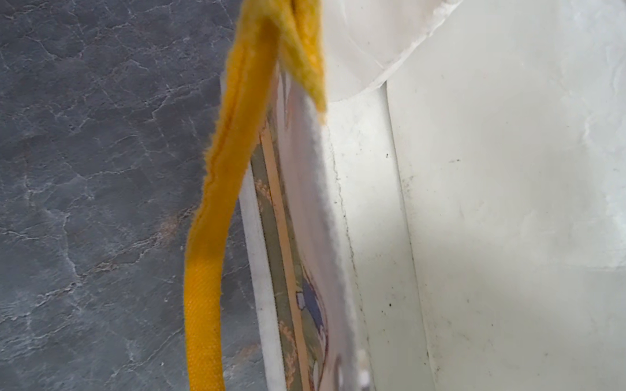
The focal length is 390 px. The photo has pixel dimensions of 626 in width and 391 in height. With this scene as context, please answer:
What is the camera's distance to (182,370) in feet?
0.890

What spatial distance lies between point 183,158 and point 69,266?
9.8 cm

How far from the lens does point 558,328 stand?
8.48 inches

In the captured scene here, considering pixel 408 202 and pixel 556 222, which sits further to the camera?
pixel 408 202

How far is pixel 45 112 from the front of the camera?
273mm

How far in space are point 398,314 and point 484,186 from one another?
0.363 ft

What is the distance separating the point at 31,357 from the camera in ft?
0.833

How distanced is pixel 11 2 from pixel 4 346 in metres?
0.209

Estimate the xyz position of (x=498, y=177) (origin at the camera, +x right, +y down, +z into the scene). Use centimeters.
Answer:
(11.5, -1.0, 23.1)

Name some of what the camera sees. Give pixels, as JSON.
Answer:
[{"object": "yellow handle", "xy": [209, 317]}]

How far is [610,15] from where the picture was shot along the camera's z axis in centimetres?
15.0

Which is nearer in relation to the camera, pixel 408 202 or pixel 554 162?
pixel 554 162

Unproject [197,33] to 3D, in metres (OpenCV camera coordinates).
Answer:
(-0.085, -0.113, 0.303)

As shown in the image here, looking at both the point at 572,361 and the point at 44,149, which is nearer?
the point at 572,361

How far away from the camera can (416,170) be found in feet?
0.917

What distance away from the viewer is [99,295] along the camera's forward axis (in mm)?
267

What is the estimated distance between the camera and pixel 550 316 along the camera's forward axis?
0.717 feet

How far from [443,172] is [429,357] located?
13.3 cm
